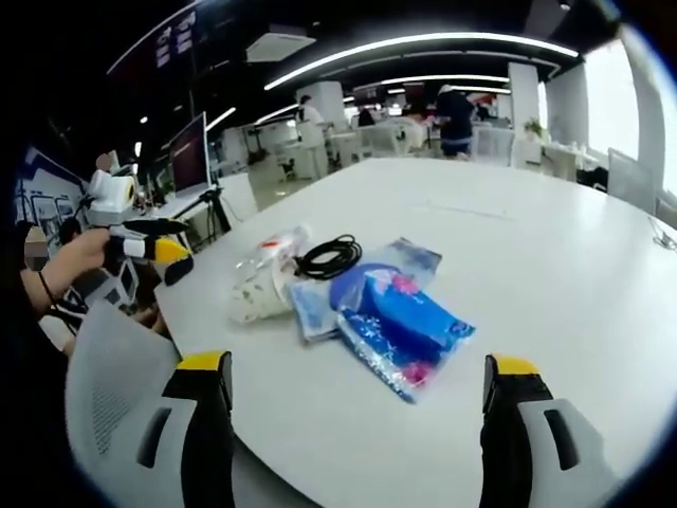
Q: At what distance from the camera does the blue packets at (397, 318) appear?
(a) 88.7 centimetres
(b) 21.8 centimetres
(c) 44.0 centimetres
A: b
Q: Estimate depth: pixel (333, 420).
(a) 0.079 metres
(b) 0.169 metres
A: b
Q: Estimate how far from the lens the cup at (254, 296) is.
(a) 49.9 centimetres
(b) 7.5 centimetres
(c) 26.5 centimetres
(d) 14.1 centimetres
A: c
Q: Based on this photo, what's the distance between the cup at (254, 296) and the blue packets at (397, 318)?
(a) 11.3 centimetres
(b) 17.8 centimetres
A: b
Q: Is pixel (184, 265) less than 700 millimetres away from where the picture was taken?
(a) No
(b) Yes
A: b
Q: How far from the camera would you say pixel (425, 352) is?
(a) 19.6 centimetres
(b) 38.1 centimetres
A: a
